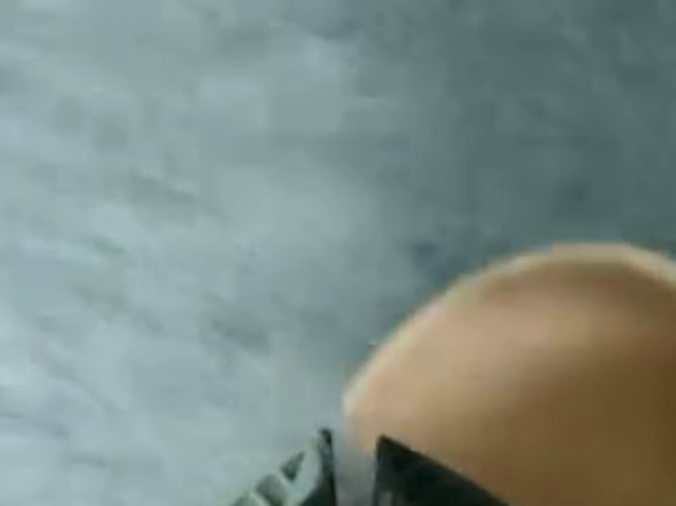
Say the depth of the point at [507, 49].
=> 5 inches.
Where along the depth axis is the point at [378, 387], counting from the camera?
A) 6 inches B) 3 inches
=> A)
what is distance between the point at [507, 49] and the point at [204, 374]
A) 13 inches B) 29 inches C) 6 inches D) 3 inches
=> D)
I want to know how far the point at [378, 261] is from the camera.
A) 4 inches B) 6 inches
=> B)
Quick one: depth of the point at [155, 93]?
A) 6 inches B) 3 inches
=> A)
